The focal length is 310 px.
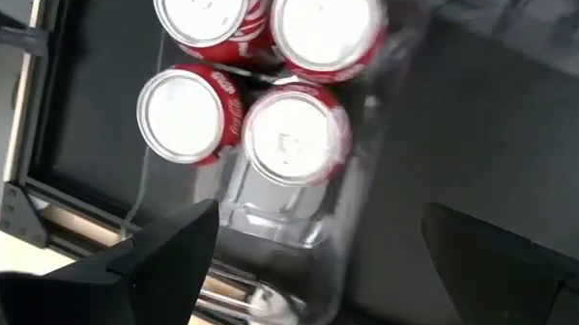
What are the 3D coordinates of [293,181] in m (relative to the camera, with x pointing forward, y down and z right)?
(0.177, 0.011, 0.002)

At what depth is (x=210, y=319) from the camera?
13.18 inches

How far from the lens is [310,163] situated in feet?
0.567

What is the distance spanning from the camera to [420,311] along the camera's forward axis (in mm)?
321

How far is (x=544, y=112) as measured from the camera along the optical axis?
0.869 ft

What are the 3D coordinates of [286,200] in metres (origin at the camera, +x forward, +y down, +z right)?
(0.314, 0.038, -0.003)

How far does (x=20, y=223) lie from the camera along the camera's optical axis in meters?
0.342

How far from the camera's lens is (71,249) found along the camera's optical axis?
346 mm

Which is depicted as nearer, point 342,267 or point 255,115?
point 255,115

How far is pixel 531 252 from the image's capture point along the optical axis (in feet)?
0.225

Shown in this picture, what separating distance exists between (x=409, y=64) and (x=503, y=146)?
0.368 ft

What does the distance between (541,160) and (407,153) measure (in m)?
0.117

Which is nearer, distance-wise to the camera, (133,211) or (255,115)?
(255,115)

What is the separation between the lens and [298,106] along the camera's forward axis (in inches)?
6.55

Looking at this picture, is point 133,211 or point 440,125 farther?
point 133,211

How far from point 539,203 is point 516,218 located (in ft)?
0.076

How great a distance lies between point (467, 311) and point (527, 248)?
0.99 inches

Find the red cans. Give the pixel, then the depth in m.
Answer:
[293,133], 0.170 m
